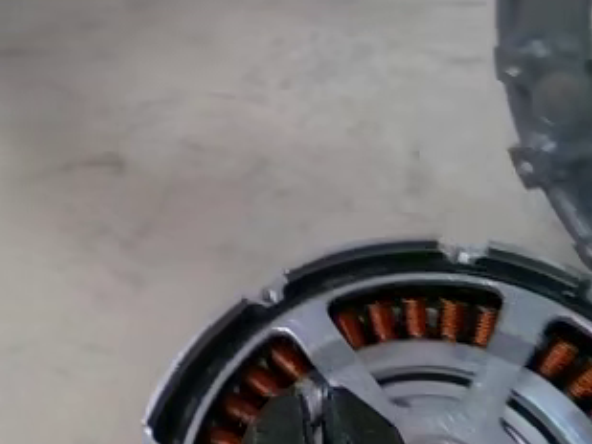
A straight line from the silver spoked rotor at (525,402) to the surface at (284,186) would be 8 cm long.
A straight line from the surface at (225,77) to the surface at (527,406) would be 12 cm long.
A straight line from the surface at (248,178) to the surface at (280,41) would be 4 cm long.
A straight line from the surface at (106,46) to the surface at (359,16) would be 7 cm long.
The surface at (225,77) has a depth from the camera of 19 cm.
